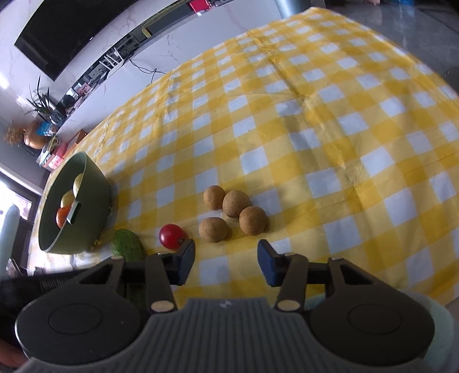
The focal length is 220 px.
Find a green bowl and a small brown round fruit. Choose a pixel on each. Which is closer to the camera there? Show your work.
Green bowl: pixel (86, 218), depth ≈ 26.9 cm
Small brown round fruit: pixel (214, 194), depth ≈ 22.1 cm
Depths: 22.1 < 26.9
Answer: small brown round fruit
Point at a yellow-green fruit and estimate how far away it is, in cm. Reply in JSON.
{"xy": [67, 200], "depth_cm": 32.3}
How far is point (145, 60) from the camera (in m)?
1.381
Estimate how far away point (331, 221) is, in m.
0.171
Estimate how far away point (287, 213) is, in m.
0.193
